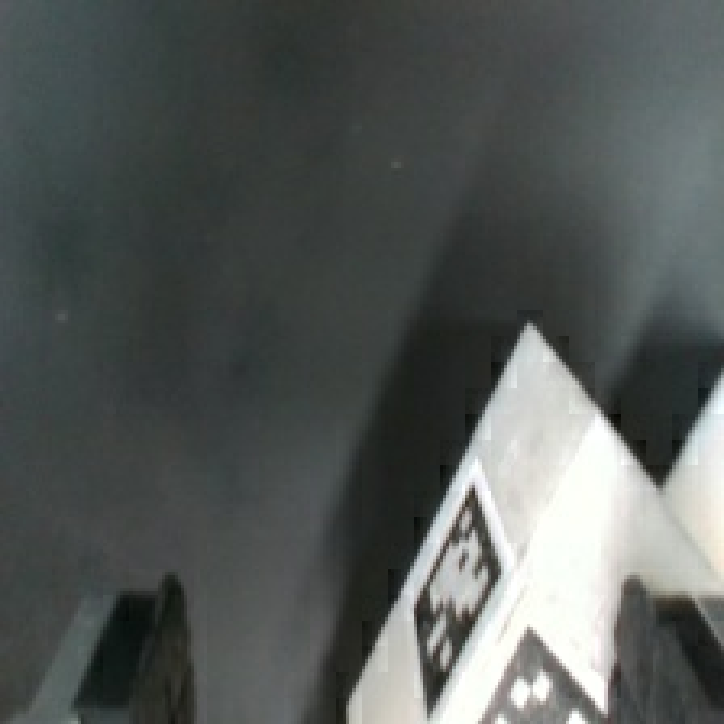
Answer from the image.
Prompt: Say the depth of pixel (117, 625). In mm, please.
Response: roughly 73mm

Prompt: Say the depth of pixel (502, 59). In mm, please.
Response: roughly 93mm

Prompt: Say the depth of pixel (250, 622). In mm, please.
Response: roughly 107mm

